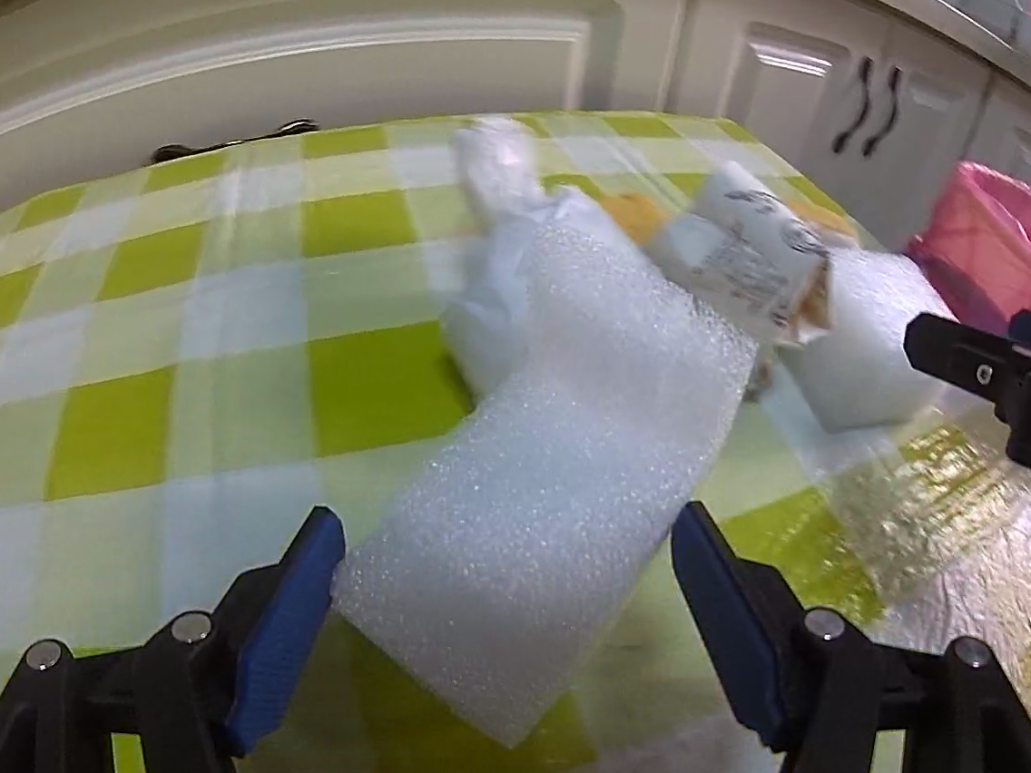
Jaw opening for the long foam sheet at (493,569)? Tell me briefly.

Probably around 5 centimetres.

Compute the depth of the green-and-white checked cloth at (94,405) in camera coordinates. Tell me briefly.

The camera is 18 centimetres from the green-and-white checked cloth at (94,405).

